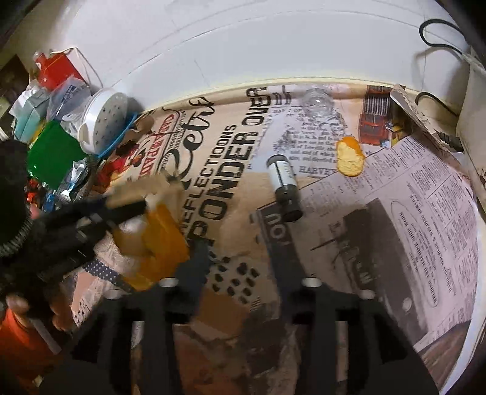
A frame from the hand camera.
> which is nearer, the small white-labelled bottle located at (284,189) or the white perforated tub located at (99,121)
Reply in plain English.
The small white-labelled bottle is closer to the camera.
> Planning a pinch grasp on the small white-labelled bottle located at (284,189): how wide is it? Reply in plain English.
About 2.7 cm, judging by the image.
